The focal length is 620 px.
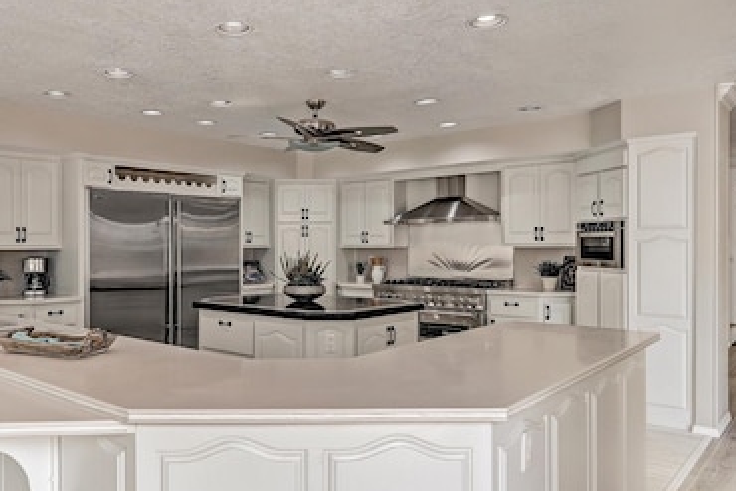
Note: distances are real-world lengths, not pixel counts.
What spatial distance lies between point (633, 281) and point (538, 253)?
1798 mm

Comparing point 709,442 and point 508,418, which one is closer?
point 508,418

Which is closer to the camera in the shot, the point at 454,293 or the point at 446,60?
the point at 446,60

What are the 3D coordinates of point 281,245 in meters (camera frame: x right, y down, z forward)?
(-1.03, 0.00, 7.15)

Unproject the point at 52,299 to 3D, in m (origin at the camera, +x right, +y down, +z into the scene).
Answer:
(-2.58, 0.44, 4.76)

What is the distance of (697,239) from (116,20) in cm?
407

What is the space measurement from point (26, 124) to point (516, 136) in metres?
4.25

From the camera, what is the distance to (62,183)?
199 inches

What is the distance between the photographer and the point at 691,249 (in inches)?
187

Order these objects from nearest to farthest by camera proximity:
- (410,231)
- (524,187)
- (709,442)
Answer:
(709,442)
(524,187)
(410,231)

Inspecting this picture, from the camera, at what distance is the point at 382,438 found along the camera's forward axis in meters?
1.66

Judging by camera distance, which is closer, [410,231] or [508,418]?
[508,418]

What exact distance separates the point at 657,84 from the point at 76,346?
4.14 m

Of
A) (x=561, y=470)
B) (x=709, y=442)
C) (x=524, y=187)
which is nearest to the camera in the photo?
(x=561, y=470)

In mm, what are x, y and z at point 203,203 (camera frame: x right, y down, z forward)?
(-1669, -420, 6111)

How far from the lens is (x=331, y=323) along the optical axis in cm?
421

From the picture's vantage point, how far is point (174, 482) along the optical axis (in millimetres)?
1545

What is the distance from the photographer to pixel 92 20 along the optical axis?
2.86 metres

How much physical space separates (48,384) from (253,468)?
680 millimetres

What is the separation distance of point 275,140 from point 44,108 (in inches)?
91.9

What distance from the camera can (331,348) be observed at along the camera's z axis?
168 inches

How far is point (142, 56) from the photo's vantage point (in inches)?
135

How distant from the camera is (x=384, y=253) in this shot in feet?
25.2
